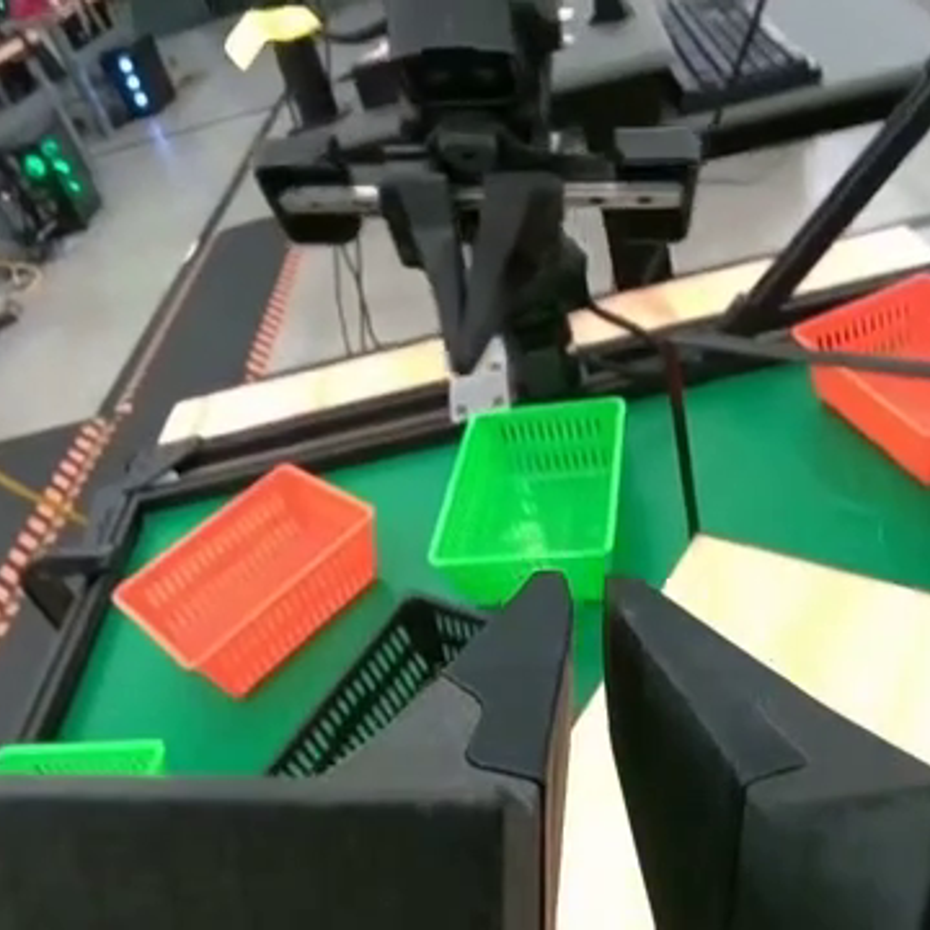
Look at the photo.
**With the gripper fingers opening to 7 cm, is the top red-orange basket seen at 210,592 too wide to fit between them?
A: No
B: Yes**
B

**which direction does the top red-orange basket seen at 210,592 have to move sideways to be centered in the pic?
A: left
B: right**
B

